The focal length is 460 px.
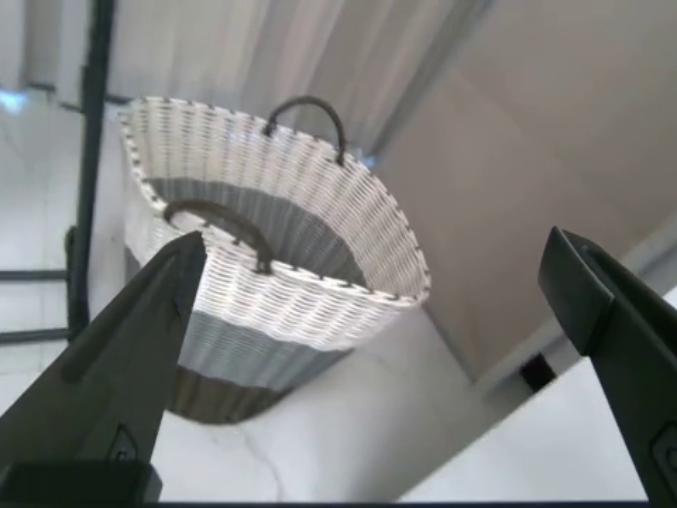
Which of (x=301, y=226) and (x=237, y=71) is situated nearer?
(x=301, y=226)

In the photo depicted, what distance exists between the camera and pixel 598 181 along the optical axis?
1016 mm

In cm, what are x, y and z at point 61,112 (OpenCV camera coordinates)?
(-76.8, -39.2, 124.7)

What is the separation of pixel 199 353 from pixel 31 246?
52.4cm

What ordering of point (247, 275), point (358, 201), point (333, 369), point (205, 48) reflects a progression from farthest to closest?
point (205, 48) → point (333, 369) → point (358, 201) → point (247, 275)

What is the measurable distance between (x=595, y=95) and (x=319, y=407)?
938 millimetres

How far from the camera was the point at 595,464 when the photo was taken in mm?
429

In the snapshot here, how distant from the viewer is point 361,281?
82.5 cm

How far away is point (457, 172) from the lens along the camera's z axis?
4.307 ft

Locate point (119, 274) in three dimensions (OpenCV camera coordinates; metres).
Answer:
(-0.481, 0.045, 0.991)

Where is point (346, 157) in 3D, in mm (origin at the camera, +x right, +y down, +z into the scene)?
(12, -169, 801)

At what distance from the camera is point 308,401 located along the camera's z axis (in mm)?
973

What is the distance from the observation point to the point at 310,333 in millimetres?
655

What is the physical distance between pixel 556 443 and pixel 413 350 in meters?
0.766

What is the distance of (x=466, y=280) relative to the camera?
1261 mm

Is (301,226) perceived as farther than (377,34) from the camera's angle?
No

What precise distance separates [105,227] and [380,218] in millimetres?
666

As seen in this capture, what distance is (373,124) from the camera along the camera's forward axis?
71.35 inches

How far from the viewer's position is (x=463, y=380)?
1.217 meters

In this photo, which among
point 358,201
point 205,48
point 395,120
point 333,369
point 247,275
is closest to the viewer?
point 247,275

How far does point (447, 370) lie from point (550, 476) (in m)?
0.769

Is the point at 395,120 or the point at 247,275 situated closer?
the point at 247,275

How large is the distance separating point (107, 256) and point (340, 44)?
3.241 ft
